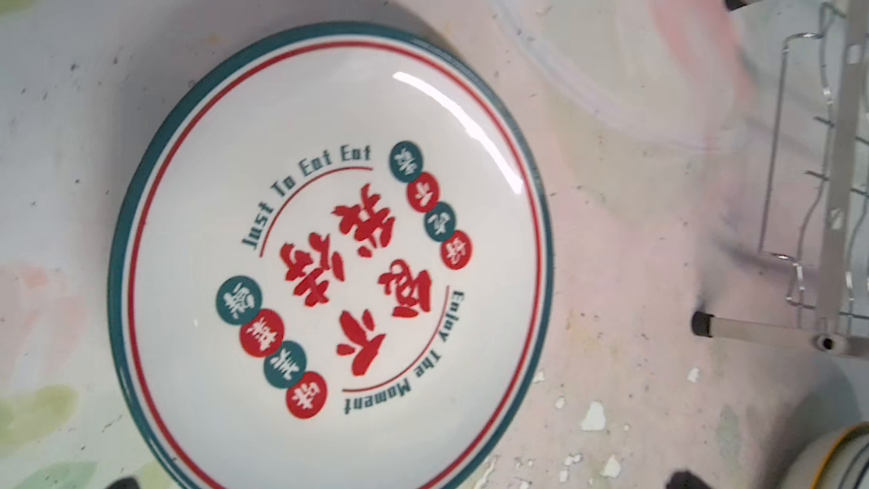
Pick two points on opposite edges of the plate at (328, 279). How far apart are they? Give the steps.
Physical size: about 20.1 cm
Opposite edges: (109, 282), (551, 282)
Size in pixels = 551 - 109 = 442 px
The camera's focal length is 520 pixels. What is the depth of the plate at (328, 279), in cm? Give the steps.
Depth = focal length * physical size / size in pixels = 520 * 20.1 / 442 = 23.6 cm
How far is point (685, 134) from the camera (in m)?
0.366
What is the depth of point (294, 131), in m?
0.224
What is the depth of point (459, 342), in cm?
26.4
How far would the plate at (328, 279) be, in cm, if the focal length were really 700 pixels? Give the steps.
Depth = focal length * physical size / size in pixels = 700 * 20.1 / 442 = 31.8 cm
